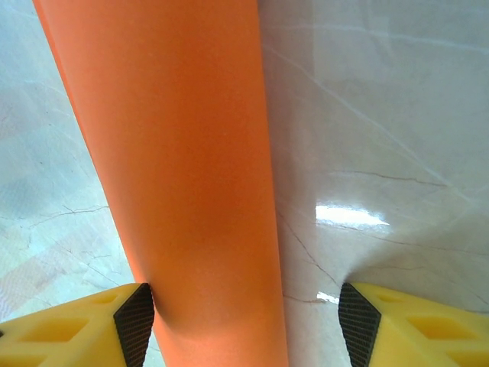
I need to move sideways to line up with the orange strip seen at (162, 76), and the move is 0.018 meters left.
